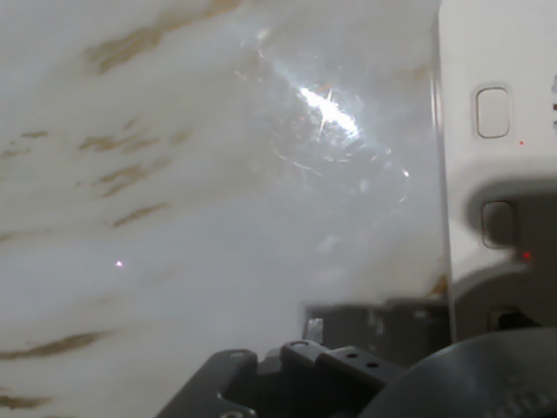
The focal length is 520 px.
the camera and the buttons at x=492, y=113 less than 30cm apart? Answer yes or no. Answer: Yes.
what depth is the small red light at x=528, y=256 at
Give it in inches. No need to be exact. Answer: About 8in.
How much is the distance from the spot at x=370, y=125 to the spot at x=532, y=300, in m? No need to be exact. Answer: About 0.10m.
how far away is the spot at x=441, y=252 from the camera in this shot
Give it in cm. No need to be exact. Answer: About 23cm.
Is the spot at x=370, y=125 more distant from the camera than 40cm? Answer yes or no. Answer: No.
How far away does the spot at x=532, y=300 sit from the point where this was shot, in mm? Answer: About 200mm.
